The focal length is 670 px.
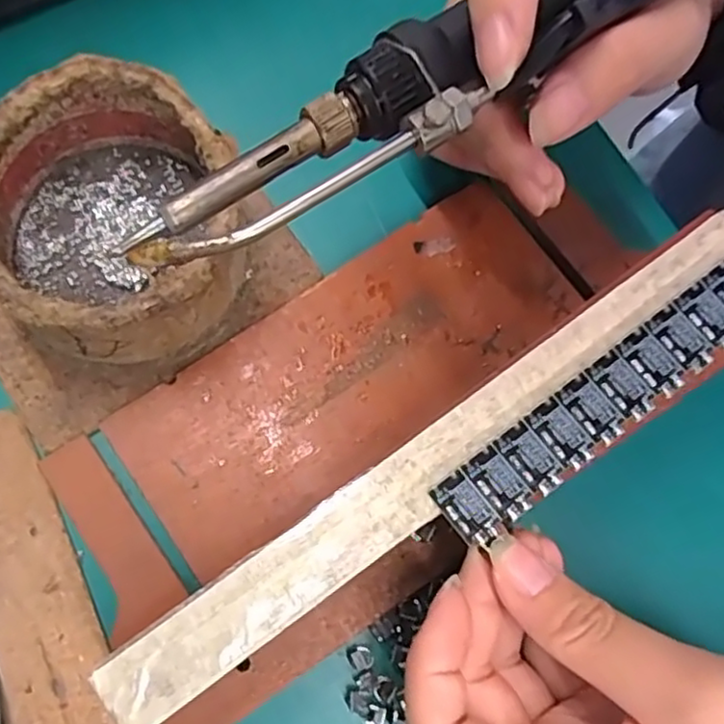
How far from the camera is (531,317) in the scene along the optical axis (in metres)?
0.233

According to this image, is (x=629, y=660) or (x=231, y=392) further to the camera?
(x=231, y=392)

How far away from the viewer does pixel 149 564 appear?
0.649 feet

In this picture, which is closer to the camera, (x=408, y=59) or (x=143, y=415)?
(x=408, y=59)

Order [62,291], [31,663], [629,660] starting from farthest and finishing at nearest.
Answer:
1. [62,291]
2. [31,663]
3. [629,660]

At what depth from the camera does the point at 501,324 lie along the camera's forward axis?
0.231 m

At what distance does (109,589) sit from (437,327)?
13.5cm

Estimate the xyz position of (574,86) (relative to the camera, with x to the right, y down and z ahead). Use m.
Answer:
(0.053, -0.069, 0.187)

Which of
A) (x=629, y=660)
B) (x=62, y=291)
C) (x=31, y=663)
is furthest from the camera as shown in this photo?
(x=62, y=291)

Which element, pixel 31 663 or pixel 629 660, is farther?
pixel 31 663

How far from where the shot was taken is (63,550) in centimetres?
19.9

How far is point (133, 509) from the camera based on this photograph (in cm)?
20.3

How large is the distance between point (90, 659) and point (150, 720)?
4.8 cm

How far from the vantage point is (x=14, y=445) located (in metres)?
0.207

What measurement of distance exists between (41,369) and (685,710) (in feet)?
0.662

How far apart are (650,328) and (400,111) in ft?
0.302

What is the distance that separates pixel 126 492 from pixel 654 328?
163 millimetres

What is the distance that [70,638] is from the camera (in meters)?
0.191

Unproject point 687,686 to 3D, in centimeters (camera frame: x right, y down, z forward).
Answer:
(7.0, 7.1, 14.7)

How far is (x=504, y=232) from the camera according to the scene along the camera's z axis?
0.799ft

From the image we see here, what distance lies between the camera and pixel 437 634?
0.532 ft

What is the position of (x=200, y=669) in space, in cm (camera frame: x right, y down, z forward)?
(-4.1, 7.8, 15.9)

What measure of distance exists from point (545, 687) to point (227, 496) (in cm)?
10.7
